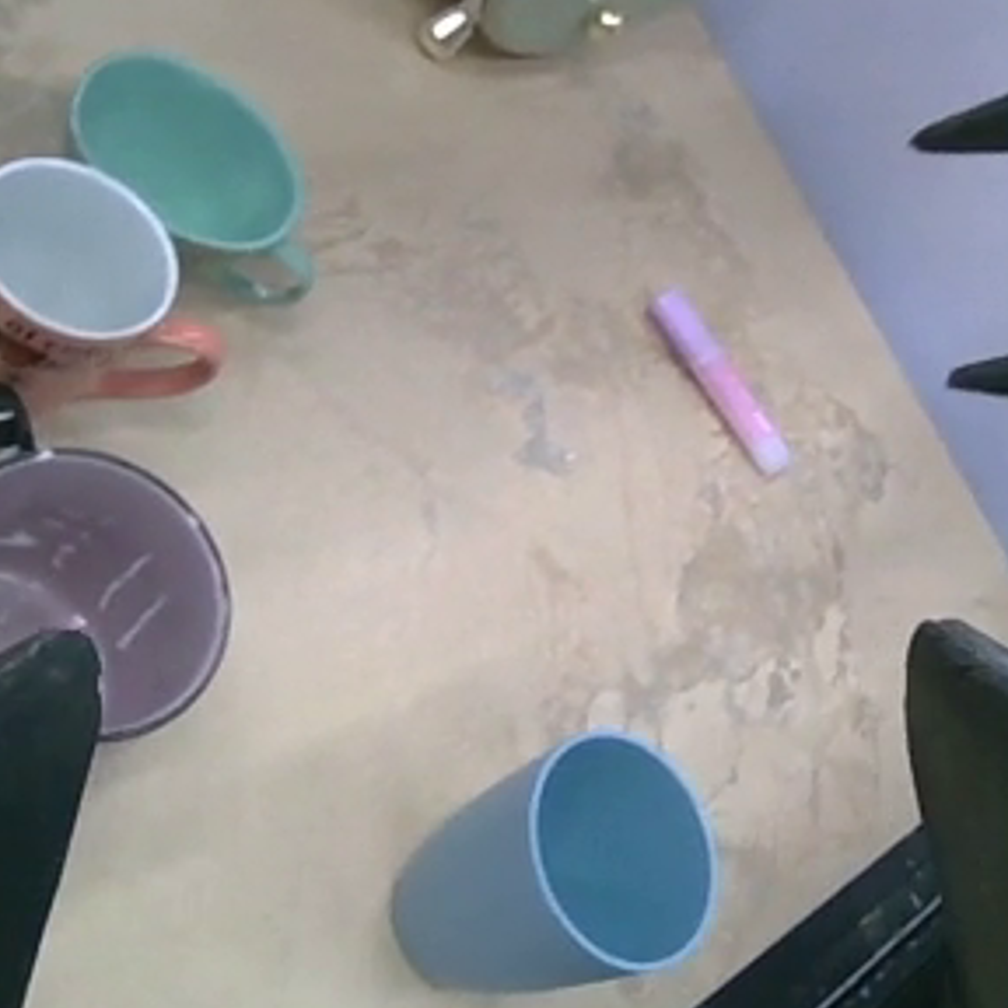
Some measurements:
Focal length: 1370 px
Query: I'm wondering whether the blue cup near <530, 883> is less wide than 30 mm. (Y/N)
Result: N
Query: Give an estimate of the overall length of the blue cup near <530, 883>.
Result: About 116 mm
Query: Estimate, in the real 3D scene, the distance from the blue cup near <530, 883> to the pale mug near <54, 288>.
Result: About 253 mm
